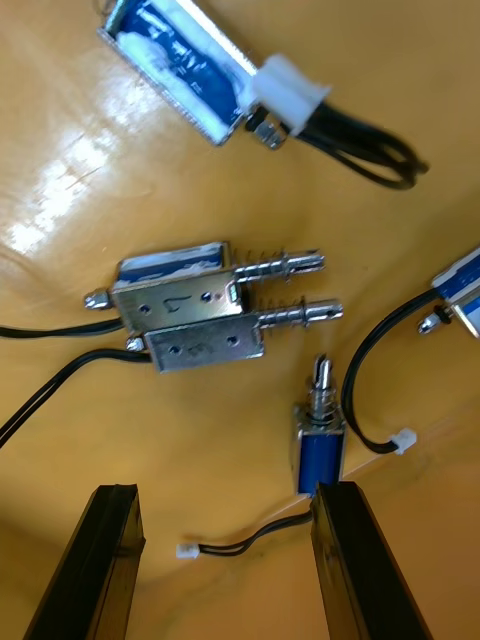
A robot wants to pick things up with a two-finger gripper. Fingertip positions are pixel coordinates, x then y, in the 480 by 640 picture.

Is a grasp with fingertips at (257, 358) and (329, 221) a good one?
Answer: No

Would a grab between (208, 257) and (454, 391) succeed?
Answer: No

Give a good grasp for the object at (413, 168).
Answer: [[274, 192], [361, 45]]

